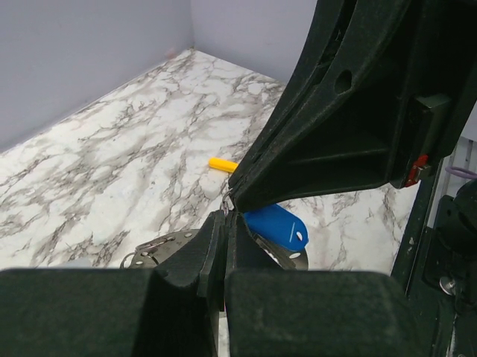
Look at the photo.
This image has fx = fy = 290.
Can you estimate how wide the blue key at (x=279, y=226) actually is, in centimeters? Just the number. 2
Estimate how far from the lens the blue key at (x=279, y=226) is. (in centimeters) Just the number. 16
